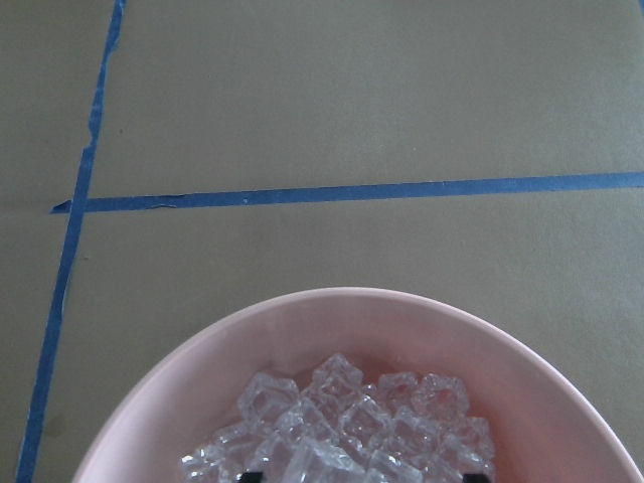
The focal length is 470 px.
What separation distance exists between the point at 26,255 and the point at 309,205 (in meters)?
0.187

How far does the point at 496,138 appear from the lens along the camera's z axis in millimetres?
309

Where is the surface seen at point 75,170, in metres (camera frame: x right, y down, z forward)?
(-0.172, -0.048, 0.323)

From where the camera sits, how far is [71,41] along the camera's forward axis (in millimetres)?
367

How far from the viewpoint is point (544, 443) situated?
18.2 centimetres

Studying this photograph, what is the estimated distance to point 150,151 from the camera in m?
0.324

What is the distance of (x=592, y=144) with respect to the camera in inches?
11.92

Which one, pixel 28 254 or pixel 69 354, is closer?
pixel 69 354

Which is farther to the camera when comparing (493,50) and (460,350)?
(493,50)

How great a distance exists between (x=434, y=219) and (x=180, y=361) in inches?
7.02

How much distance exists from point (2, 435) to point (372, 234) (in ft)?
0.800

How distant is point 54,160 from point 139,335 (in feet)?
0.481

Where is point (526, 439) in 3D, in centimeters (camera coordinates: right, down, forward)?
(8.4, 8.2, 19.2)

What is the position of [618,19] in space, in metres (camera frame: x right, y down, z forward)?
(0.215, -0.161, 0.337)

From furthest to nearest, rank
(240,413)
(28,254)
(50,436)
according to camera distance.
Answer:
(28,254) > (50,436) > (240,413)

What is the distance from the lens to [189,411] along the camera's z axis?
0.203m

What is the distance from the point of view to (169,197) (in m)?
0.310

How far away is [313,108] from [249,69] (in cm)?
6.0

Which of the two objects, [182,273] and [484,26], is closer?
[182,273]

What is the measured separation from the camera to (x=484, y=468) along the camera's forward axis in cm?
20.4

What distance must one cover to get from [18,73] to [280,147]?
0.725 feet

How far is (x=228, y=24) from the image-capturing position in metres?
0.361

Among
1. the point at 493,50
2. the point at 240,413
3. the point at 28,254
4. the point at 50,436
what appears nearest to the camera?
the point at 240,413
